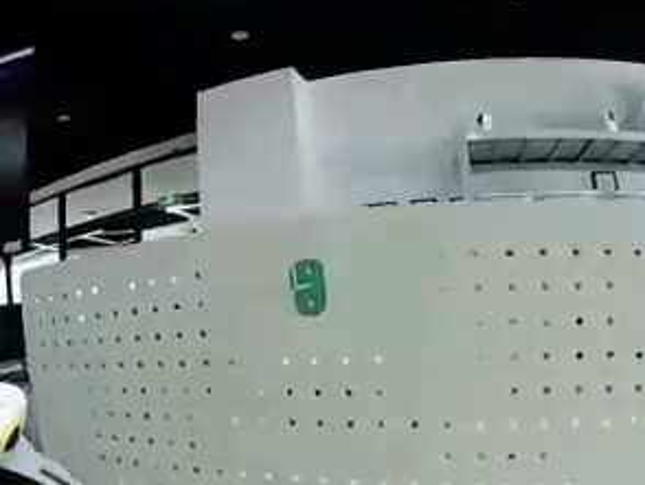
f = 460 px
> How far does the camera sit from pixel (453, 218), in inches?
13.2 in.
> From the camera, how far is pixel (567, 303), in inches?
12.0 in.
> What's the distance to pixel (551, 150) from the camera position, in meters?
2.391 m.
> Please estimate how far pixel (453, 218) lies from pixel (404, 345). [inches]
4.0 in.
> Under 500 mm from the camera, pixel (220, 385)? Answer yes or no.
Yes.
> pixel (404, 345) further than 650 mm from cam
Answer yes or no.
No.
